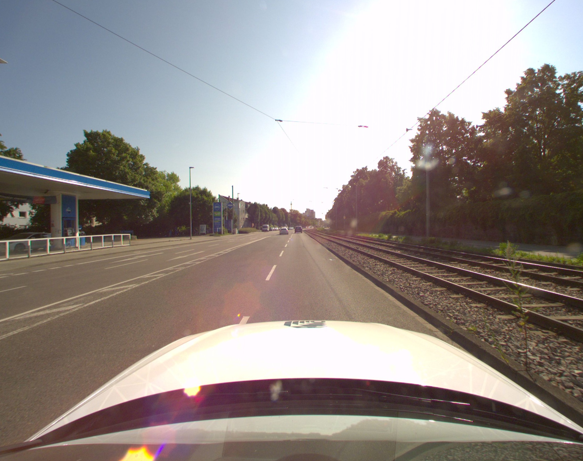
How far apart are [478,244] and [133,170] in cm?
4562

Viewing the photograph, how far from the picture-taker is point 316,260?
11507mm

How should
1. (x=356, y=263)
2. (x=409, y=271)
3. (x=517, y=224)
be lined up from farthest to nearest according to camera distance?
1. (x=517, y=224)
2. (x=356, y=263)
3. (x=409, y=271)

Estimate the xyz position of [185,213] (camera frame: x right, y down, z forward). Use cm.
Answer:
(-2275, -366, 5567)

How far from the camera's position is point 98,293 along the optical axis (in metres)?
6.36

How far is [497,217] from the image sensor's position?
56.8 feet

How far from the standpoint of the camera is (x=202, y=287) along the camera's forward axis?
21.7ft

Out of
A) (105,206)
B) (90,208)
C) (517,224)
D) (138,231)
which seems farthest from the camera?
(138,231)

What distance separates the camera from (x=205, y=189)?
197 ft

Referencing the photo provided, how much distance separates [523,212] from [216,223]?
48.7m

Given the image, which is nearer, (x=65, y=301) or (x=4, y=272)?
(x=65, y=301)

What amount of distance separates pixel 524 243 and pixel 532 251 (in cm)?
433

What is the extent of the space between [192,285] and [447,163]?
3331 centimetres

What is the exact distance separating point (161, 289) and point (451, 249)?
48.5 feet

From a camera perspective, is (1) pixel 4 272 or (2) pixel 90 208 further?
(2) pixel 90 208

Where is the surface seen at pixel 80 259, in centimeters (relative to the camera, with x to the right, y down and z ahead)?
(-1254, 169, 1566)

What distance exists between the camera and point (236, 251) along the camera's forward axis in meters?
16.8

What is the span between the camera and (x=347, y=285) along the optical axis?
663cm

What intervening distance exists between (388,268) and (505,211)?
13852 mm

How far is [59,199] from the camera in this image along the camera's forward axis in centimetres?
2121

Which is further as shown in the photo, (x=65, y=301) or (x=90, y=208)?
(x=90, y=208)

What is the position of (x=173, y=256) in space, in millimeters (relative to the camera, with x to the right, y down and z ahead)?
(-6851, 1482, 15127)

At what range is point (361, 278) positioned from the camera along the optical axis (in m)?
7.42
